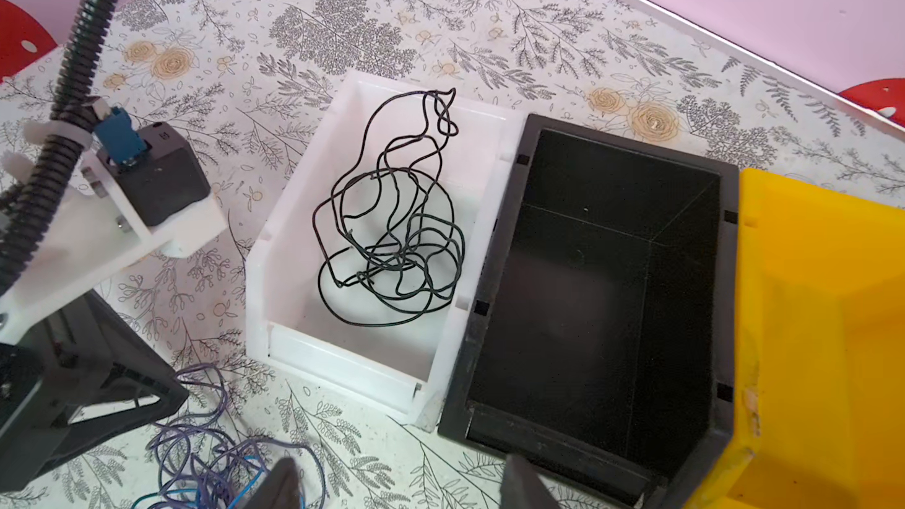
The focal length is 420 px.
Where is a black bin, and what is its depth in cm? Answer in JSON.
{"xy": [616, 281], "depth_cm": 28.8}
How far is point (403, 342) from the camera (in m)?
0.279
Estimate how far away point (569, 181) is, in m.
0.280
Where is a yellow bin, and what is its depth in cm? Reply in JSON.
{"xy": [873, 365], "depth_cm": 24.3}
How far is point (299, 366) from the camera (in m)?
0.246
